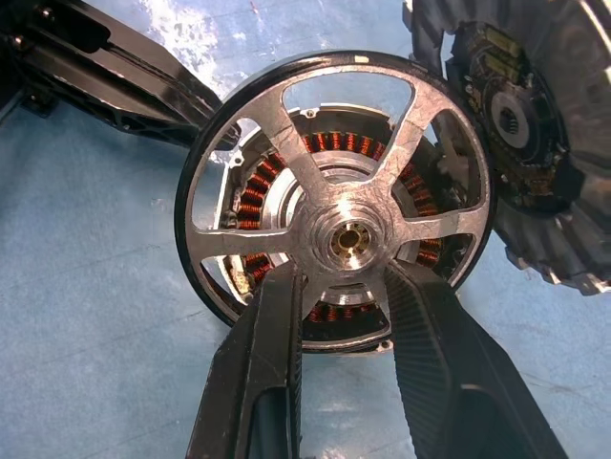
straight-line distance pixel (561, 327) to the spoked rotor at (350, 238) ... 13.9 cm
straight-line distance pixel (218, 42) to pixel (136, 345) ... 14.8 cm
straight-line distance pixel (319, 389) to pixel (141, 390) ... 7.1 cm
